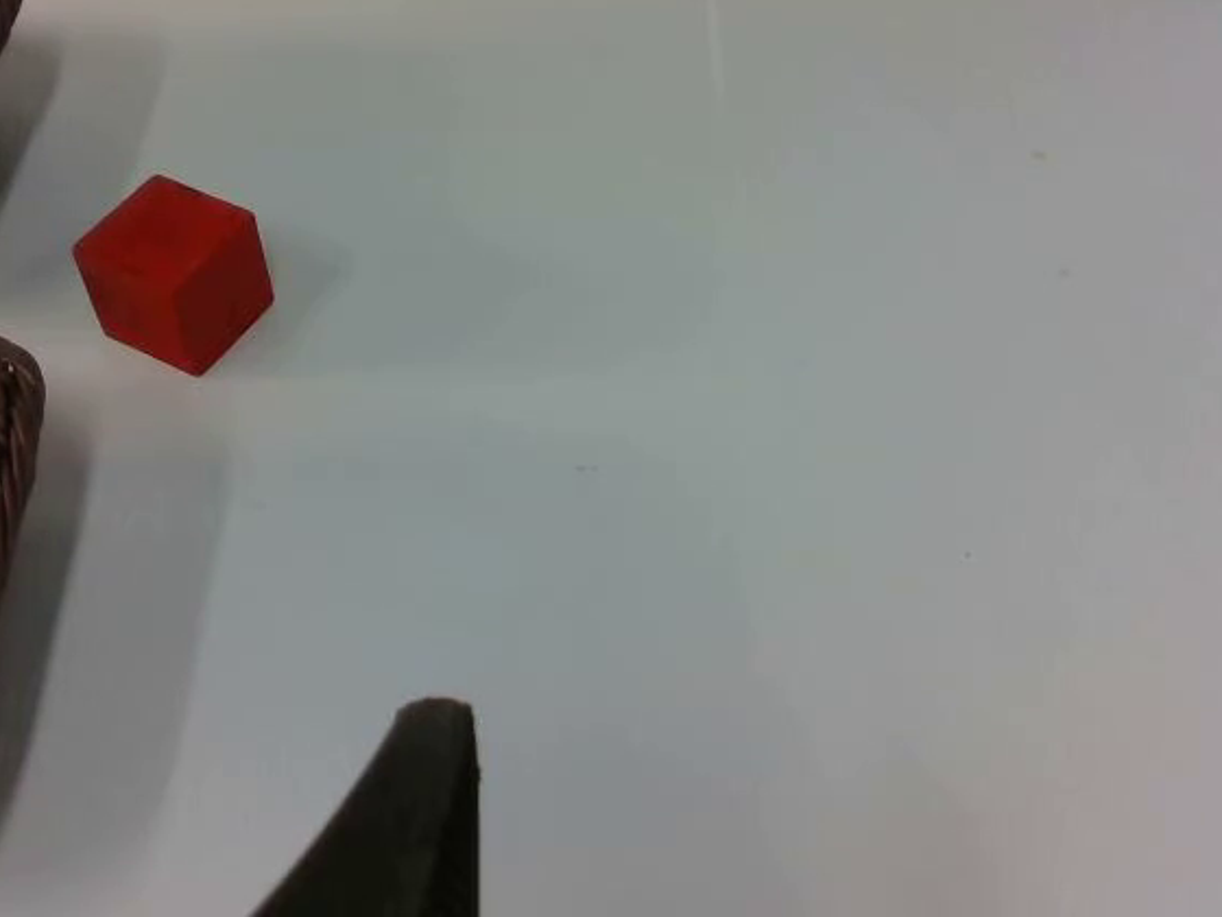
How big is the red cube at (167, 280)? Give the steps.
Actual size ≈ 7.5 cm
Edges: (112, 336), (240, 208)
Size in the image = √((240 − 112)² + (336 − 208)²) = 181 px
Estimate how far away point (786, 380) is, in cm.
51.4
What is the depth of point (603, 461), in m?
0.491
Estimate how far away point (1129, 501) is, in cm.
47.2
